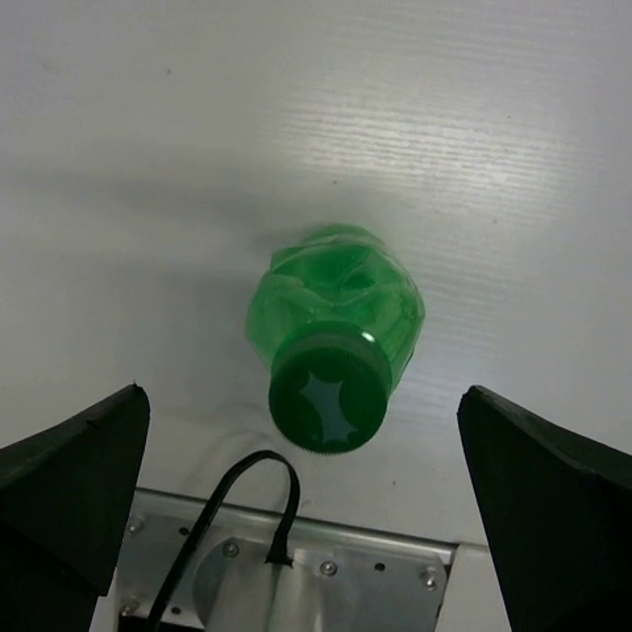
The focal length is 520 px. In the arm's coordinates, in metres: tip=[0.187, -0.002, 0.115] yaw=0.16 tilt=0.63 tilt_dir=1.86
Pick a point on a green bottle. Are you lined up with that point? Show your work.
Green bottle: pixel (336, 316)
Spot straight below the gripper: (302, 397)
Offset right in the image ≈ 0.010 m
Offset up in the image ≈ 0.025 m
Image right, in the arm's axes = (cos(yaw), sin(yaw)) = (cos(0.16), sin(0.16)) = (0.987, 0.159)
Image up, in the arm's axes = (-sin(yaw), cos(yaw)) = (-0.159, 0.987)
Move = offset right × image right + offset up × image up = 0.010 × (0.987, 0.159) + 0.025 × (-0.159, 0.987) = (0.006, 0.026) m
Target = tip + move = (0.187, -0.002) + (0.006, 0.026) = (0.193, 0.024) m
Length of the move = √(0.006² + 0.026²) = 0.027 m
Lined up (within 0.02 m)? 0.027 ≥ 0.02, so no
